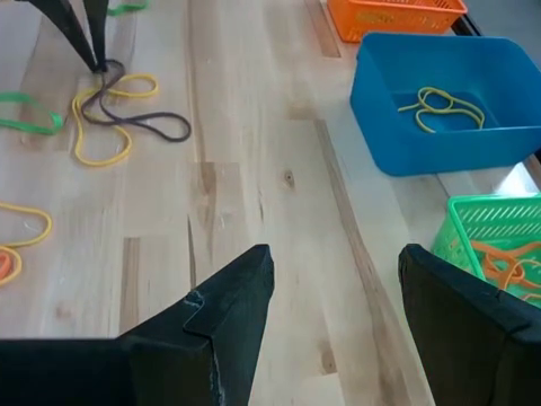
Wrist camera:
From fingertips to the blue basket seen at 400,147, what's the distance (cm)?
Answer: around 21.2 cm
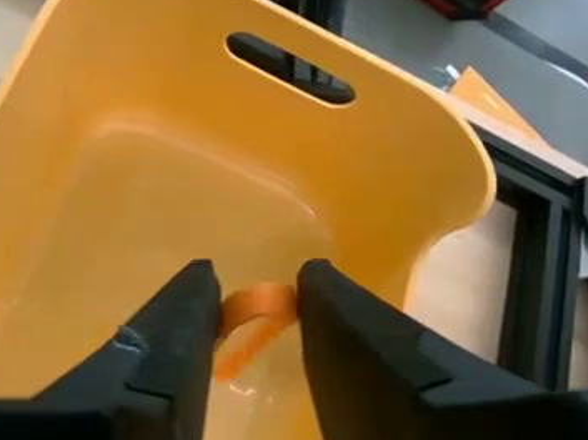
From fingertips to the yellow-orange basket seen at 119,149, what's the distance (cm)?
Answer: around 12.2 cm
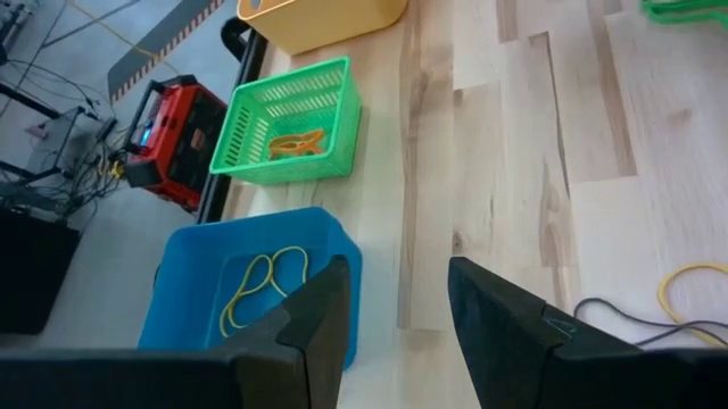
From fingertips to the blue basket seen at 251,283, what's the distance (cm)?
Answer: around 29.2 cm
